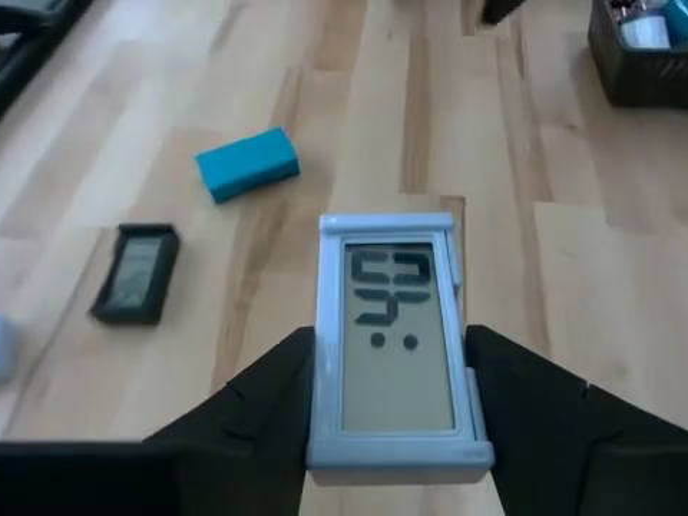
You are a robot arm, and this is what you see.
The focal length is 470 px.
more distant of the grey display at (390, 344) / the teal block at (248, 162) = teal block
camera depth of the point at (76, 45) (inches) = 17
less depth (the point at (113, 260) vs the point at (457, 135)) = point at (113, 260)
measured distance the grey display at (390, 344) to the teal block at (248, 162) (inches) = 9
the point at (99, 281)-the point at (48, 185) closer to camera = point at (99, 281)
lens-to-point at (228, 244) distance (inches) = 11
spatial distance the point at (76, 45) to the point at (457, 135) (inches) = 14
distance camera to the point at (525, 171) (inches) = 12
